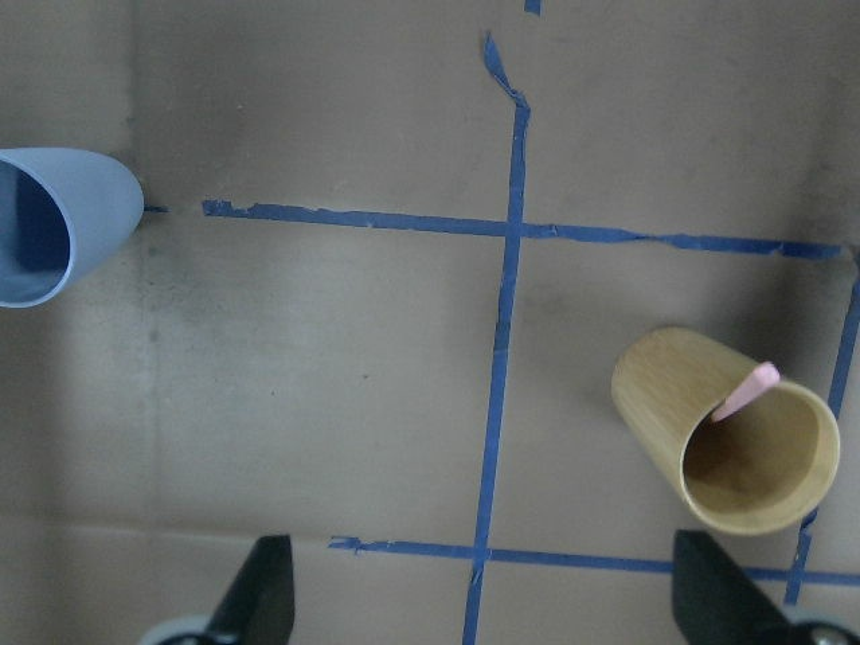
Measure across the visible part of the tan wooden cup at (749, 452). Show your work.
Actual size ≈ 14.0 cm
Edges: (613, 379), (824, 492)
Apparent size = √((824 - 613)² + (492 - 379)²) = 239 px
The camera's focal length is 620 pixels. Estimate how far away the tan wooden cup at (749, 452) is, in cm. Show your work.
Distance from the camera = focal length · actual size / apparent size = 620 · 14.0 / 239 = 36.3 cm
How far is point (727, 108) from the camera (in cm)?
39.7
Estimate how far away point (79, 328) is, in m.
0.435
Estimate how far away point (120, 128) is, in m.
0.407
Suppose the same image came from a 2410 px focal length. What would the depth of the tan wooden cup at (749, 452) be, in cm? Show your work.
Distance from the camera = focal length · actual size / apparent size = 2410 · 14.0 / 239 = 141.2 cm
